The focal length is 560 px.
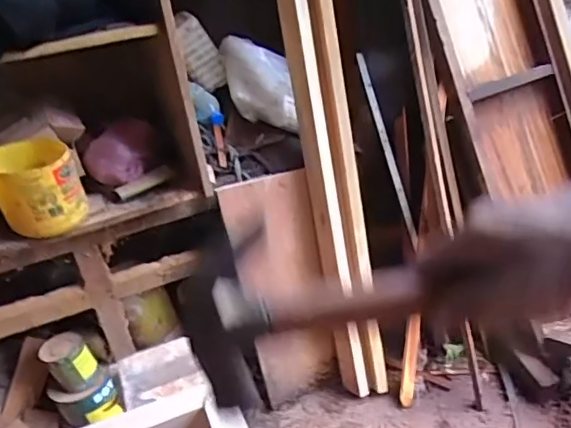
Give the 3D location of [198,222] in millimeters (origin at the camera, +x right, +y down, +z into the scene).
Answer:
(-227, 28, 1592)

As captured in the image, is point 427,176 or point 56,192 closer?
point 56,192

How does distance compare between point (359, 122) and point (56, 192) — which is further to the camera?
point (359, 122)

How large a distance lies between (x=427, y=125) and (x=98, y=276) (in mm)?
996

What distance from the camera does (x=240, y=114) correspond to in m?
1.653

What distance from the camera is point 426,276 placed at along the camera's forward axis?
0.310m

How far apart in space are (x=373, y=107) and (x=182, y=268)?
83.8 centimetres

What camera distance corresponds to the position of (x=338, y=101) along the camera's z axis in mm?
1542

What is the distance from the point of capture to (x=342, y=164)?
5.367ft

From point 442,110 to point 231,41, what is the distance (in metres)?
0.682

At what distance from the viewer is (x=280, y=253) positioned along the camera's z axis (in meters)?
1.663

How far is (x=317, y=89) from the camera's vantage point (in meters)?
1.493

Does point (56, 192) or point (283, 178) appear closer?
point (56, 192)

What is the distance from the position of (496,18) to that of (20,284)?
1548 mm

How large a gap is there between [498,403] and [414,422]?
0.262m

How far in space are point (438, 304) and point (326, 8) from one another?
124.3 cm

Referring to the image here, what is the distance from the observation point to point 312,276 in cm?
169.5

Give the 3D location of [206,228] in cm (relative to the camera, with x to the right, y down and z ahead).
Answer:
(-20.8, 4.4, 160.5)

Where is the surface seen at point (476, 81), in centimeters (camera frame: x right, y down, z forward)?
(57.4, -39.9, 167.1)

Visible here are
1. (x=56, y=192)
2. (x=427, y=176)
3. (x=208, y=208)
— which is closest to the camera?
(x=56, y=192)

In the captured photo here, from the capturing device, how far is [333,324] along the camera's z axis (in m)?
1.727

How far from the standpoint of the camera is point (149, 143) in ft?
4.853

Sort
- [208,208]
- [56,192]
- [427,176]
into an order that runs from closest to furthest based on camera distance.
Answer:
[56,192] → [208,208] → [427,176]
